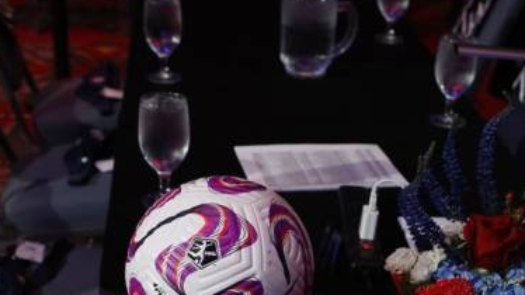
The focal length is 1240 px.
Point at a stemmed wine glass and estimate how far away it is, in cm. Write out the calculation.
Location: (163, 132)
Edges: (163, 92), (164, 193)
Apparent size = √((164 - 163)² + (193 - 92)²) = 101 px
Real size ≈ 15.2 cm
Depth = focal length × real size / apparent size = 1240 × 15.2 / 101 = 186.6 cm
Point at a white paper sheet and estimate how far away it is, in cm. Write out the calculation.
Location: (316, 166)
Edges: (240, 163), (400, 173)
Apparent size = √((400 - 240)² + (173 - 163)²) = 160 px
Real size ≈ 26.9 cm
Depth = focal length × real size / apparent size = 1240 × 26.9 / 160 = 208.5 cm
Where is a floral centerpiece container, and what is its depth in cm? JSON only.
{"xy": [506, 271], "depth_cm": 148.6}
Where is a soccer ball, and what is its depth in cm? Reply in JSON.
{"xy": [219, 270], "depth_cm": 137.3}
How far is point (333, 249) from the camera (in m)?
1.843
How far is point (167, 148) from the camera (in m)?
1.886
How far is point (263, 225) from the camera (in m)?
1.397
